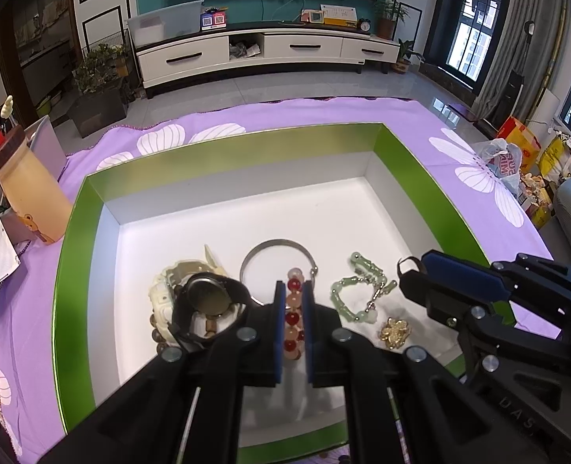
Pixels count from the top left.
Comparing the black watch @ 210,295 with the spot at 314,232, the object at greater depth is the spot at 314,232.
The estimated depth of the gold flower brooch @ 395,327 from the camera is 15.4 cm.
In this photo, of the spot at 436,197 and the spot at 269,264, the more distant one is the spot at 269,264.
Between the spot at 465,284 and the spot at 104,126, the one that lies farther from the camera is the spot at 104,126.
